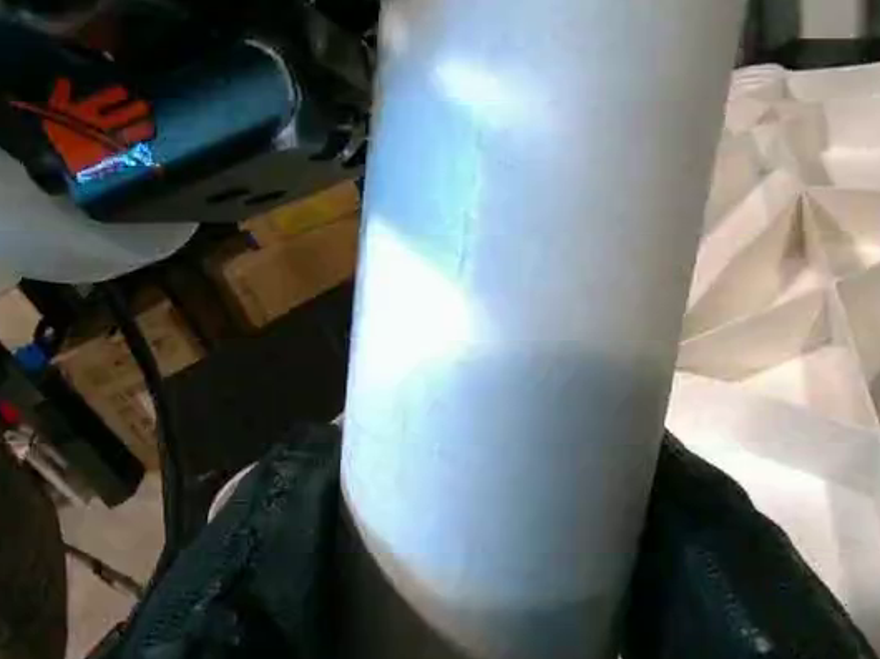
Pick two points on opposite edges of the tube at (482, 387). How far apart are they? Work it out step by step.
Physical size ≈ 3.8 cm
Endpoints: (351, 375), (665, 404)
Apparent size = √((665 − 351)² + (404 − 375)²) = 315 px
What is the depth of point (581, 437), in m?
0.073
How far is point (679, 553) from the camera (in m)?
0.076
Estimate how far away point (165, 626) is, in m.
0.062
